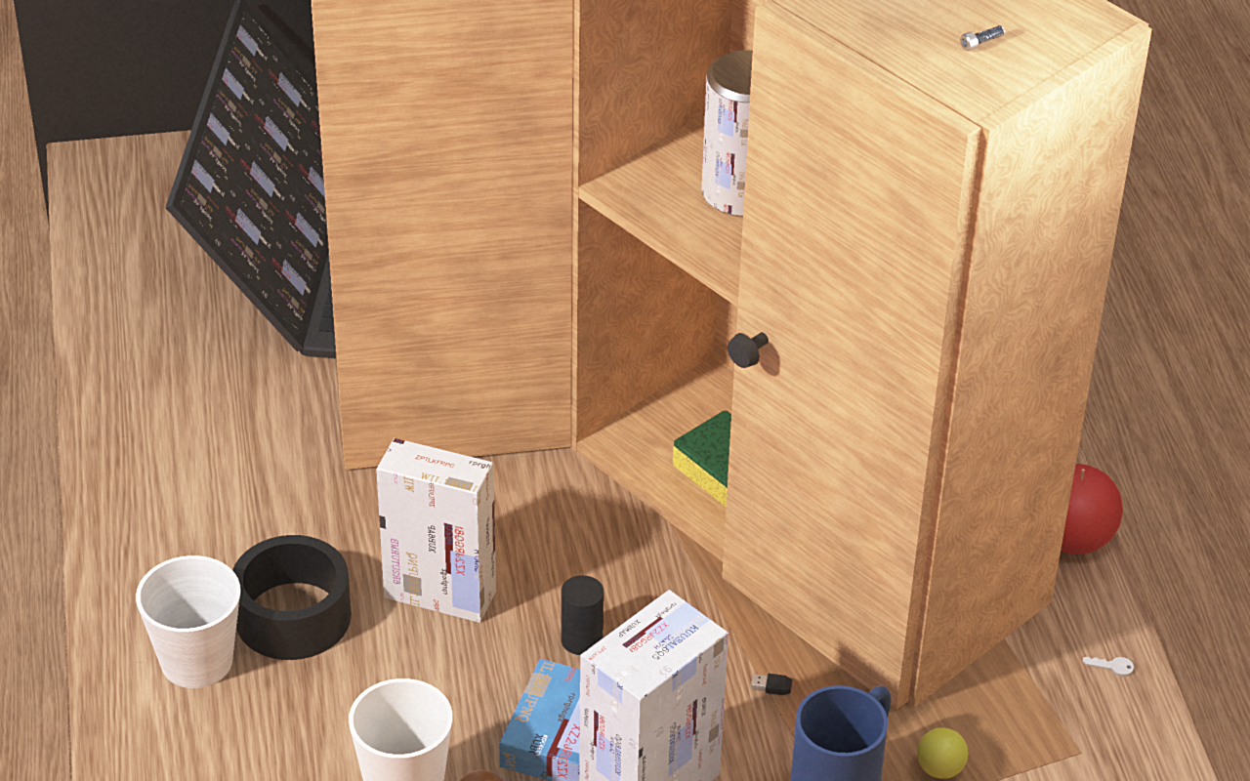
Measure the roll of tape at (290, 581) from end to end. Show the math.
Actual span: about 10.7 cm
Opposite edges: (288, 535), (296, 659)
Apparent span = sqrt((296 - 288)^2 + (659 - 535)^2) = 124 px
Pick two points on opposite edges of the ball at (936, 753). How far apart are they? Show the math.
Actual span: about 3.9 cm
Opposite edges: (917, 753), (967, 753)
Apparent span = 967 - 917 = 50 px
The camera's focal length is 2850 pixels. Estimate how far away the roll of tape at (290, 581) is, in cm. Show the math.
Distance = focal length * actual span / apparent span = 2850 * 10.7 / 124 = 245.9 cm
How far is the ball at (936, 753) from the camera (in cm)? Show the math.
Distance = focal length * actual span / apparent span = 2850 * 3.9 / 50 = 222.3 cm
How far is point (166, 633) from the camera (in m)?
2.249
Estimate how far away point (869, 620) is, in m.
2.266
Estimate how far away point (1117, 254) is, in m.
4.173
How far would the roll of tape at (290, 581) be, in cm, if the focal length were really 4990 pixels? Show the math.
Distance = focal length * actual span / apparent span = 4990 * 10.7 / 124 = 430.6 cm
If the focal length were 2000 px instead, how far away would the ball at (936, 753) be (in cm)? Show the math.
Distance = focal length * actual span / apparent span = 2000 * 3.9 / 50 = 156.0 cm
